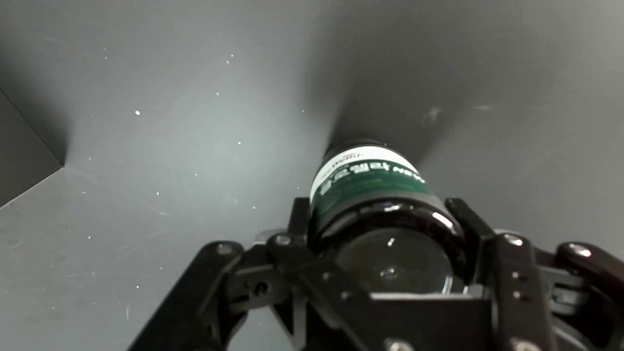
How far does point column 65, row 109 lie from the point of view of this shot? ~23.8 cm
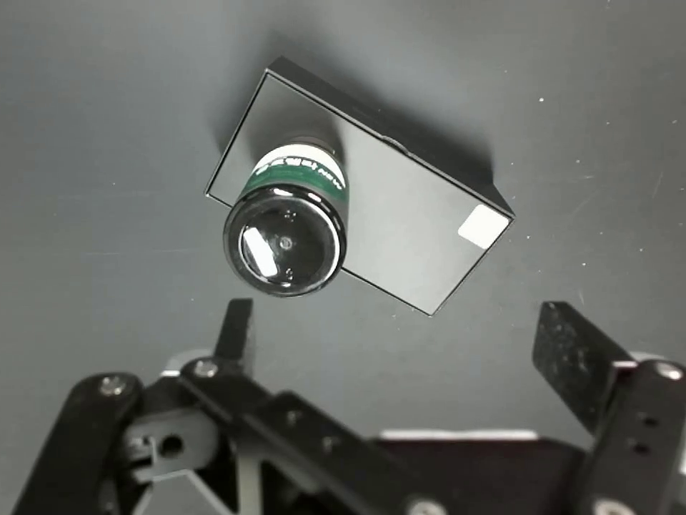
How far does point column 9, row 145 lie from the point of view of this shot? ~44.2 cm
